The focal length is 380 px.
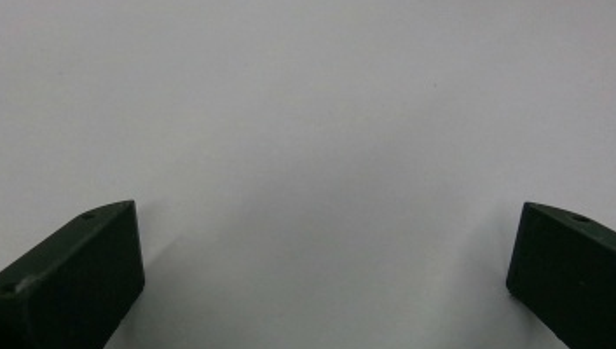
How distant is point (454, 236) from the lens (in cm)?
10.6

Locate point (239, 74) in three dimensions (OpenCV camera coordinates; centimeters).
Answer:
(-2.4, -3.5, 13.1)

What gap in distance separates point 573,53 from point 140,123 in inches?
6.00

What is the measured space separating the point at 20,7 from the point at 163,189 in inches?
4.14

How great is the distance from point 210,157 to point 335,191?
40 millimetres

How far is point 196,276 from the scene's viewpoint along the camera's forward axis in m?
0.098

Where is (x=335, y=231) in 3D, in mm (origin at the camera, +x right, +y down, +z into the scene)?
(8, 16, 105)

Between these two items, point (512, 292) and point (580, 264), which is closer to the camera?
point (580, 264)

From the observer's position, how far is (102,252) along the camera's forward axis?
0.210ft

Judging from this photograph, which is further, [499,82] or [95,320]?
[499,82]

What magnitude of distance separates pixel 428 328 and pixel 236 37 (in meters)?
0.115

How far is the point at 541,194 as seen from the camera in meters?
0.113

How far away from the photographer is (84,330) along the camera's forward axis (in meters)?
0.058

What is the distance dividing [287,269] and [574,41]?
0.439ft

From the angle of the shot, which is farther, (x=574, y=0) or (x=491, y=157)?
(x=574, y=0)

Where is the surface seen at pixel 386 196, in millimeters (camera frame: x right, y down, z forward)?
(23, 6, 111)

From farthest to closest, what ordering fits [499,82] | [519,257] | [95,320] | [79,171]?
[499,82], [79,171], [519,257], [95,320]

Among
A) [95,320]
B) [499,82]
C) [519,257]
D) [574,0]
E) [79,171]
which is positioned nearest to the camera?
[95,320]

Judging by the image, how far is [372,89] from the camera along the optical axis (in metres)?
0.130

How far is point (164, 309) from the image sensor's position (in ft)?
0.307

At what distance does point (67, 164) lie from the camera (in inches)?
4.43

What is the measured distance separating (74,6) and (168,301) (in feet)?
0.408

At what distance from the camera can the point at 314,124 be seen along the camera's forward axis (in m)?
0.122
